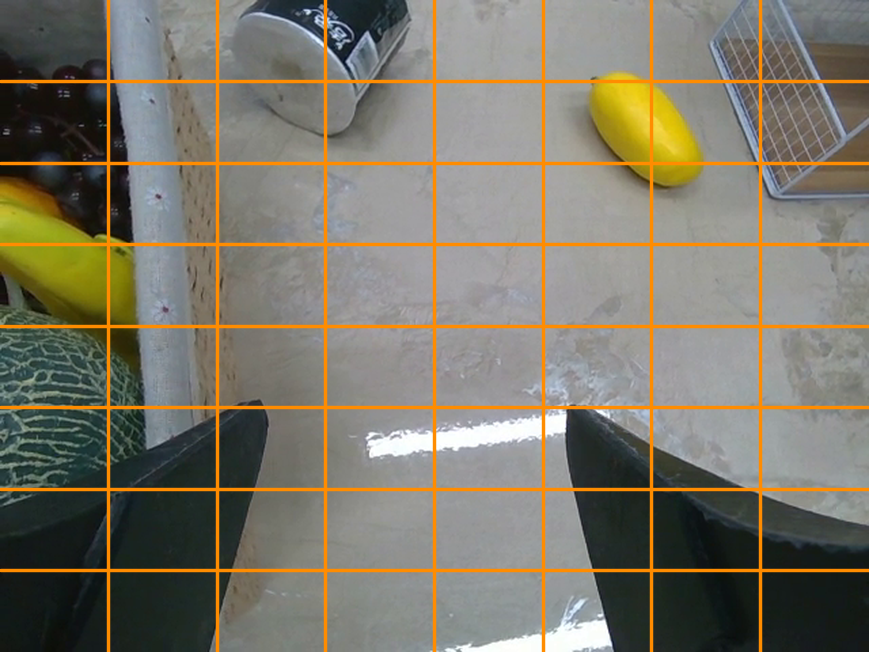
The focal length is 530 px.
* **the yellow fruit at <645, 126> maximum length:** 0.116 m
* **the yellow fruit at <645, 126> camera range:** 0.440 m
